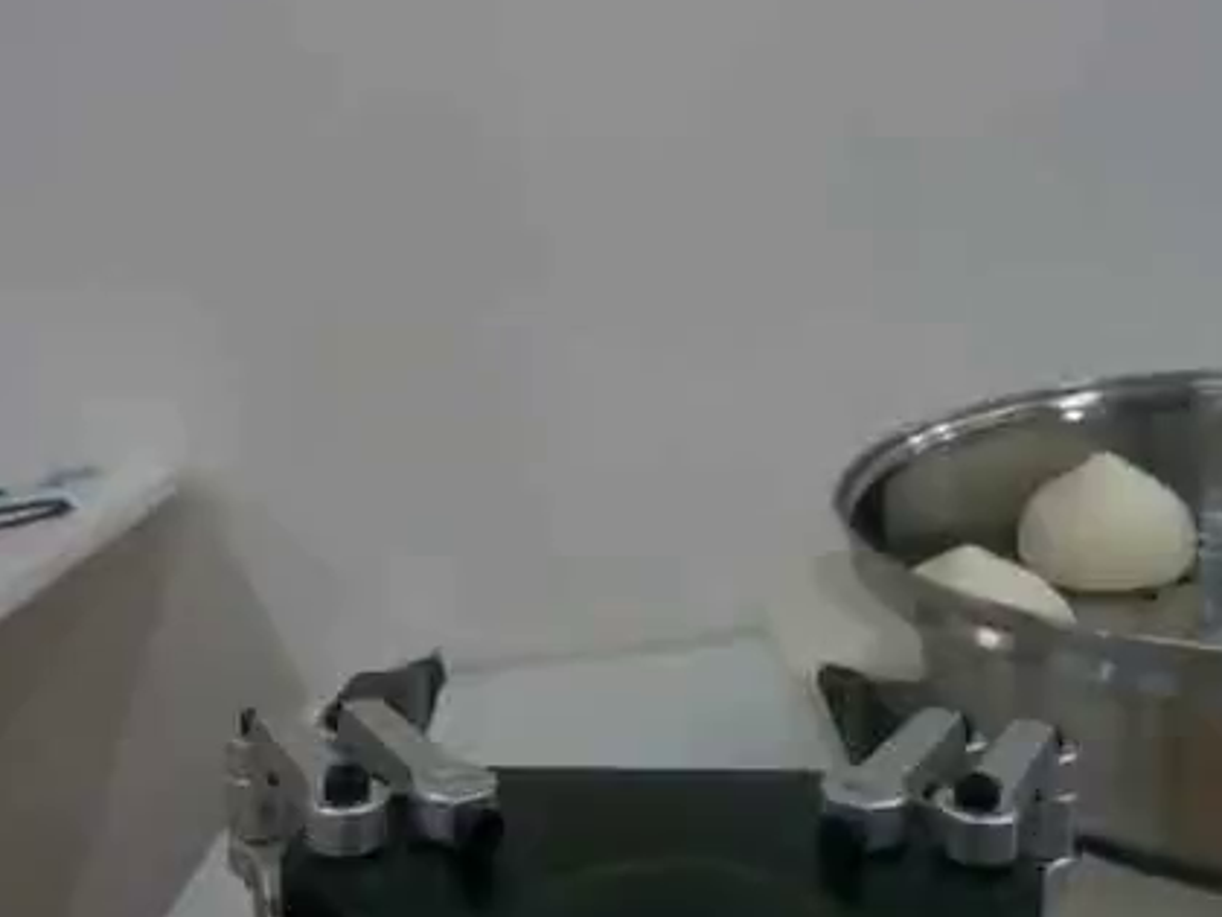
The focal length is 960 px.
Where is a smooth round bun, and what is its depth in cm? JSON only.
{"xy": [1107, 528], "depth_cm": 42.5}
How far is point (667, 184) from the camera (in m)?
0.693
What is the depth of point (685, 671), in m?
0.740
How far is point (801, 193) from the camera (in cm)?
68.6
